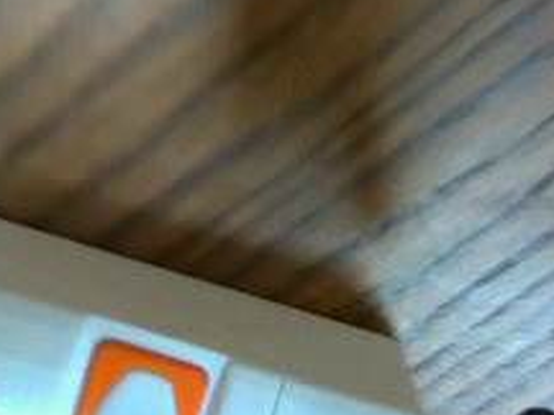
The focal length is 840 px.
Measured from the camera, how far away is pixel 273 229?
12.3 centimetres

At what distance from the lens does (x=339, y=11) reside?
4.31 inches

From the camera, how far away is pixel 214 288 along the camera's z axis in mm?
123

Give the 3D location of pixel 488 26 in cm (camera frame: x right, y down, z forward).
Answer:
(2.6, -2.3, 11.2)

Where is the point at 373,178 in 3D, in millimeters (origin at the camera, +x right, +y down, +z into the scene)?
(13, -4, 121)

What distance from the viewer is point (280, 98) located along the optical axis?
0.114 metres

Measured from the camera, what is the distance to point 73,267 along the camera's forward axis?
0.114 m

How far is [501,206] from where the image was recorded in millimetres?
124

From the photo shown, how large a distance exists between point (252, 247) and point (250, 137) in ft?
0.057

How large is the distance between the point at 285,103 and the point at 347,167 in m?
0.013

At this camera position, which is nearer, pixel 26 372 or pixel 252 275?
pixel 26 372

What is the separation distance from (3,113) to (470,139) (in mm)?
64

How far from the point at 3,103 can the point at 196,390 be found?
0.047 meters

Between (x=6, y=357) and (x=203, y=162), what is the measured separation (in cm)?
3.8

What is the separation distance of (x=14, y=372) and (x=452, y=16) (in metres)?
0.072

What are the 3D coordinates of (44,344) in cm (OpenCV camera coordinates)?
(-3.0, 1.8, 10.5)

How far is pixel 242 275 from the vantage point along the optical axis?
0.127m

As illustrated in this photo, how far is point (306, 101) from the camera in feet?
0.377

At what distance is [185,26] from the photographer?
10.9 cm
